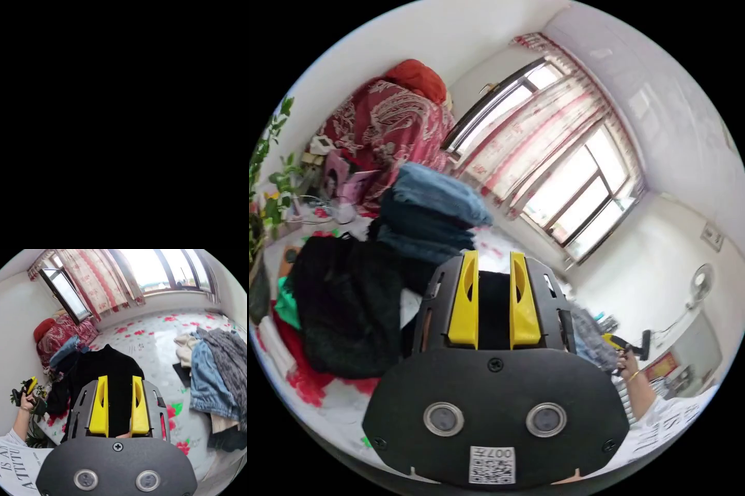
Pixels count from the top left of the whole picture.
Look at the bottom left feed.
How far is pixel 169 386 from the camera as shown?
57.7 centimetres

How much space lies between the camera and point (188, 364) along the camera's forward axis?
57.6 cm

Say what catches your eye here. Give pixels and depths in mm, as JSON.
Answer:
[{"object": "floral bed", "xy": [158, 338], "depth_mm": 1021}]

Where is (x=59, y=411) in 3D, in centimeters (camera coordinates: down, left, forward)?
(40.6, 66.2, 70.0)

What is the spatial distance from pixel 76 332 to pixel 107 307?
0.91 metres

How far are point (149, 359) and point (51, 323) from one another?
5.846 feet

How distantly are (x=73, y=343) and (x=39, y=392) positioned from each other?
0.82m

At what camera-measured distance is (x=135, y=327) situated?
1.50 m

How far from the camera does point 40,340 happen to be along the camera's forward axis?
114.1 cm

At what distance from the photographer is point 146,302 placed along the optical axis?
5.142ft

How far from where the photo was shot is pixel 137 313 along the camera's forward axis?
1.80m

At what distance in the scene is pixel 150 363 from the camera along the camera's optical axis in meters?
0.79

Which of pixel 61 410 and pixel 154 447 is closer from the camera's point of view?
pixel 154 447

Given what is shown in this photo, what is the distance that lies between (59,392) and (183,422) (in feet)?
3.69

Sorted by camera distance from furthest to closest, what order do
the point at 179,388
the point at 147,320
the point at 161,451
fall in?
1. the point at 147,320
2. the point at 179,388
3. the point at 161,451

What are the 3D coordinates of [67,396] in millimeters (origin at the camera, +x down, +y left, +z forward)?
(258, 604, 799)

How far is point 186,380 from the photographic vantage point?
0.55 metres

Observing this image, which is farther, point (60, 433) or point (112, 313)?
point (112, 313)
